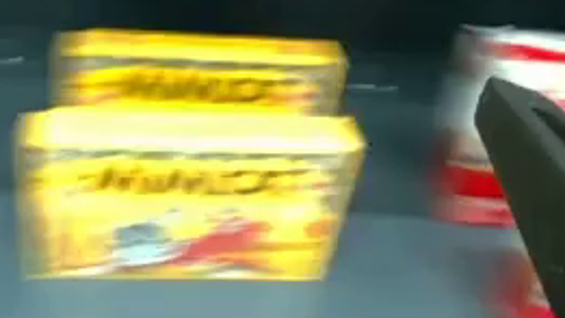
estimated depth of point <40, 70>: 59.0 cm
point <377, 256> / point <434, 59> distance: 22.3 cm
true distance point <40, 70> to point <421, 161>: 32.0 cm
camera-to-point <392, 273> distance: 47.0 cm
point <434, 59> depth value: 63.3 cm
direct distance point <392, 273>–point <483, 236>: 7.7 cm
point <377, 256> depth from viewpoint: 47.9 cm
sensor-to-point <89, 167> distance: 38.6 cm
